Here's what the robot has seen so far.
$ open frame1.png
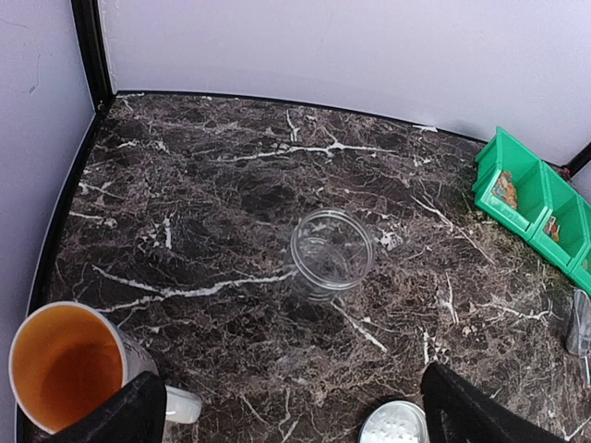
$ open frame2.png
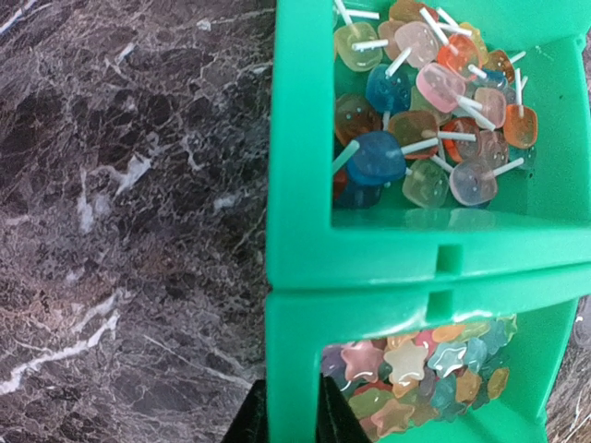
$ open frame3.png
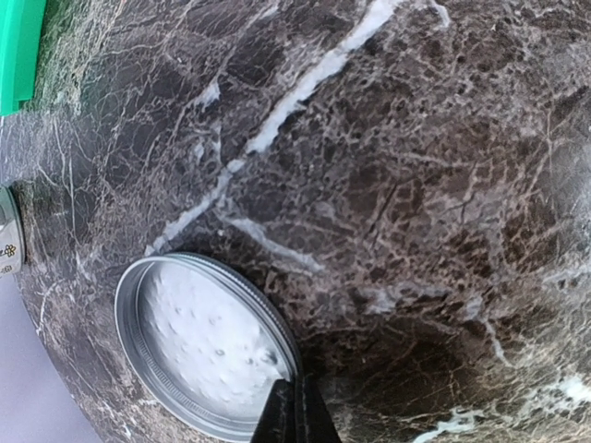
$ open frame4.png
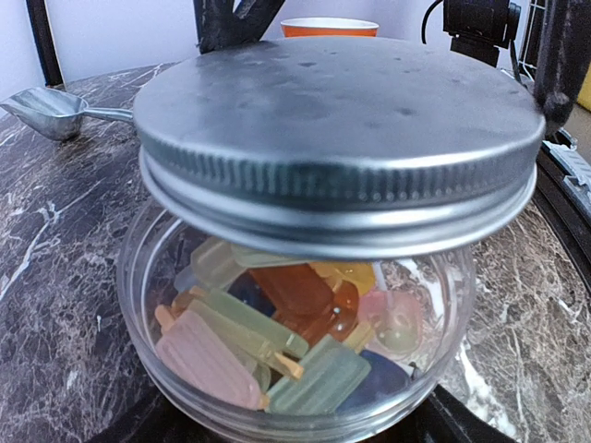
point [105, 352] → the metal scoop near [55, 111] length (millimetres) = 272
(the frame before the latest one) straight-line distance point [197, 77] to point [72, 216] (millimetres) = 120
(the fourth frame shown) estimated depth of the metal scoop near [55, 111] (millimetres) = 250
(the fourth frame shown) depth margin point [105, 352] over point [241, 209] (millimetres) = 75
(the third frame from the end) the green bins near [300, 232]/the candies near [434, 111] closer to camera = green bins
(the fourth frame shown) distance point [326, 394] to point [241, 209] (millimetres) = 52
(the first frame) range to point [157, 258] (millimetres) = 317
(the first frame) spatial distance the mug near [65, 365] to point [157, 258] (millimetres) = 148
